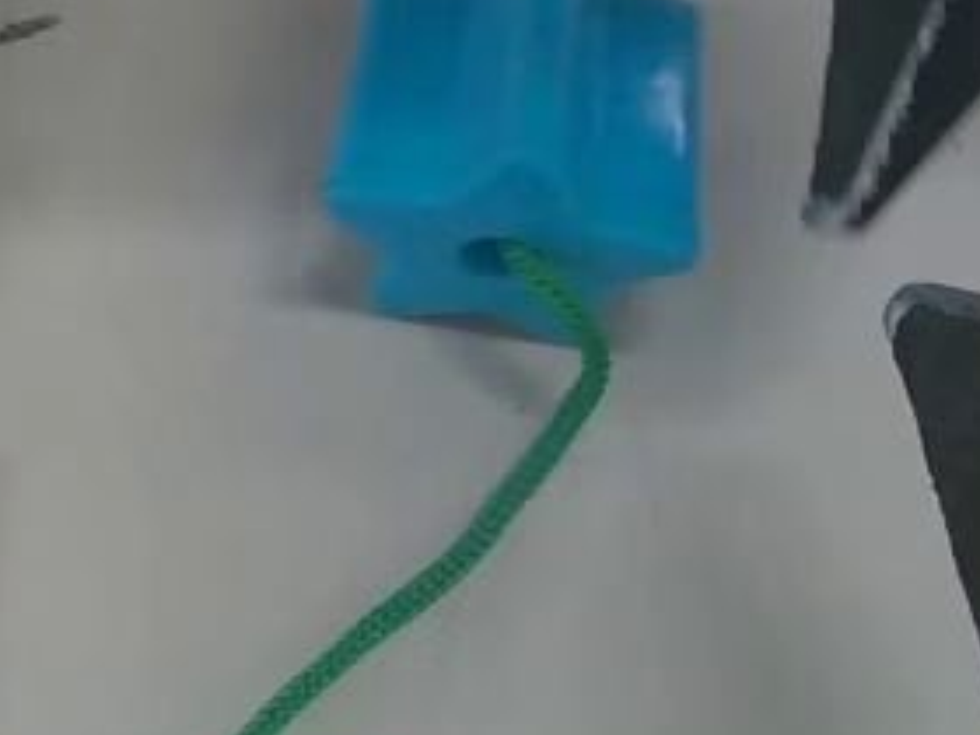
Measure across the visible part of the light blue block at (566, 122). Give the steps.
Physical span ≈ 3.1 cm
Opposite edges: (344, 122), (698, 122)
Span in pixels = 698 − 344 = 354 px
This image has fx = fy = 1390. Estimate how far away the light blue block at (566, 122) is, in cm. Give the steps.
Distance from the camera = focal length × physical span ÷ span in pixels = 1390 × 3.1 ÷ 354 = 12.2 cm
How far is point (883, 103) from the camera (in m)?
0.095
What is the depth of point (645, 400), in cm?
12.7
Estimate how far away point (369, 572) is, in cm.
11.9
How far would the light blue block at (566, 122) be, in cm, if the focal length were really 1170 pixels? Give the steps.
Distance from the camera = focal length × physical span ÷ span in pixels = 1170 × 3.1 ÷ 354 = 10.2 cm
